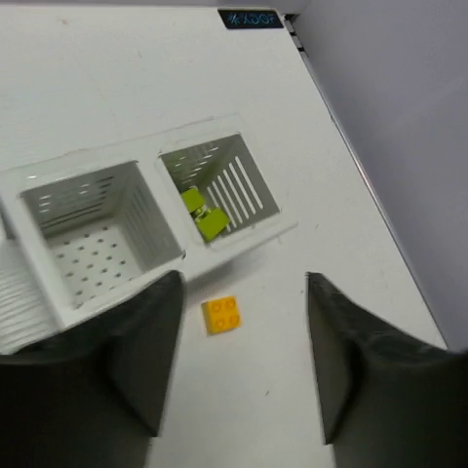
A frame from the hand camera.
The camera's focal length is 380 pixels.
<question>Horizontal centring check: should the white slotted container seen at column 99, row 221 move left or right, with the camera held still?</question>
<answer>right</answer>
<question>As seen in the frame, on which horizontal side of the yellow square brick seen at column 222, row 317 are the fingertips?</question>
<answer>right</answer>
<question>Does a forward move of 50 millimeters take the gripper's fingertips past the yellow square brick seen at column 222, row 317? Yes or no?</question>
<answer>no</answer>
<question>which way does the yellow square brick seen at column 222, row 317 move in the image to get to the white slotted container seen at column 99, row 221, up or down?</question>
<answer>up</answer>
